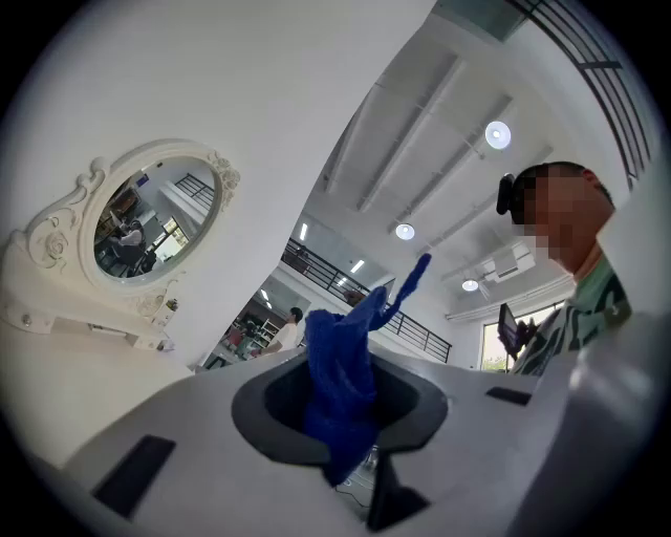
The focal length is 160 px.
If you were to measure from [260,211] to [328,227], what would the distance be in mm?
4209

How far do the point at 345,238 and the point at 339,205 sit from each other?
118.9 cm

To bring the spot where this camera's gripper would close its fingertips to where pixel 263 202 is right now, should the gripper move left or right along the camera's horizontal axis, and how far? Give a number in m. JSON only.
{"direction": "left", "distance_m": 0.465}

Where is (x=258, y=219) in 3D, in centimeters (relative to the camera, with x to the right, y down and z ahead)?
(-52.4, -33.4, 100.6)

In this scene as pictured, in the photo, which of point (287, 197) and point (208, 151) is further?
point (287, 197)

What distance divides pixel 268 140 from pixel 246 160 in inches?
5.75

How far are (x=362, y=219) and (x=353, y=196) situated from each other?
808mm

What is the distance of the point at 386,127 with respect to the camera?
303.1cm

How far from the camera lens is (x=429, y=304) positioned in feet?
16.133

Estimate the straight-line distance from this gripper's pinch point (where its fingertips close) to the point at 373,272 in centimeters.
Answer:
514.6

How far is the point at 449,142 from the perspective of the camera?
8.621 ft

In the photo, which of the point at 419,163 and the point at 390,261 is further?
the point at 390,261

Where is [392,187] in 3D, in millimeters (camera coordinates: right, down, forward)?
(1663, -2336, 4134)

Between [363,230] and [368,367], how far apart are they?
5263 millimetres

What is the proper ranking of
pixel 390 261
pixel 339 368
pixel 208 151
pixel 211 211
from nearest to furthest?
pixel 339 368, pixel 208 151, pixel 211 211, pixel 390 261

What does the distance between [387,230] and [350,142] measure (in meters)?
2.935

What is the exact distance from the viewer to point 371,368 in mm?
82

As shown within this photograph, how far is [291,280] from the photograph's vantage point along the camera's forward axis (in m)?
3.884

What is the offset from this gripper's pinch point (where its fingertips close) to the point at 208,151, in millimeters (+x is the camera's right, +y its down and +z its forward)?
(-435, -448, 266)

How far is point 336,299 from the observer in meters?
3.891

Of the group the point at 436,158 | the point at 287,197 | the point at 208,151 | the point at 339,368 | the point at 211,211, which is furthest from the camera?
the point at 436,158

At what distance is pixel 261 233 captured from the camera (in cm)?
118.2

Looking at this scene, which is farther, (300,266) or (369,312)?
(300,266)

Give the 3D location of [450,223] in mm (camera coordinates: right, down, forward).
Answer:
(3324, -1278, 3900)

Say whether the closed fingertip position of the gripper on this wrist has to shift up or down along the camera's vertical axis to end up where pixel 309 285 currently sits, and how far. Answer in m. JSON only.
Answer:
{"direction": "down", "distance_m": 0.382}

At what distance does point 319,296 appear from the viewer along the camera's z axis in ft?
12.685

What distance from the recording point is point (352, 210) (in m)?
5.131
